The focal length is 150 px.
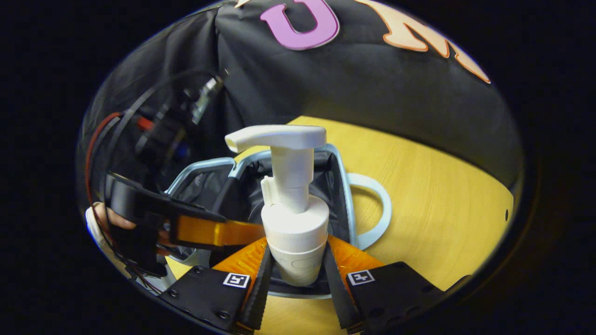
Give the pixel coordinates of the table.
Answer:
(433, 186)

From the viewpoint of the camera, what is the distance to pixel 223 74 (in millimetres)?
566

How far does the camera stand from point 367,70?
0.929 ft

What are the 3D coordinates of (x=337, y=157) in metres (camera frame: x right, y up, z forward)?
(0.082, 0.035, 0.293)

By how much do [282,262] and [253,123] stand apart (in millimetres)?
840

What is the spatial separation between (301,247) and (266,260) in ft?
0.102

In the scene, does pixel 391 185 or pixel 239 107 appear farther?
pixel 239 107

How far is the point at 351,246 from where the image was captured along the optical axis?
105mm

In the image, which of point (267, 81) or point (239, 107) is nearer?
point (267, 81)

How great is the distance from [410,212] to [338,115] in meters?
0.427

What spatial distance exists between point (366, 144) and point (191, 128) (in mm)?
899

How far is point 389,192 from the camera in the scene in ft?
0.912

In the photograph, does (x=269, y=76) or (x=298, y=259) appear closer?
(x=298, y=259)

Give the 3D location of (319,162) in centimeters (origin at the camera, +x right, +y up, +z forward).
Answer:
(5.0, 2.5, 33.2)

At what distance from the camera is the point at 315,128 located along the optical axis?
0.070 meters

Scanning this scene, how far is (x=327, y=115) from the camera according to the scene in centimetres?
51.9

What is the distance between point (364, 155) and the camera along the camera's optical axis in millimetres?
384

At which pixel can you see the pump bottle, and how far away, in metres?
[291,209], 0.091 metres

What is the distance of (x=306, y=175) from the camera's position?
0.083m
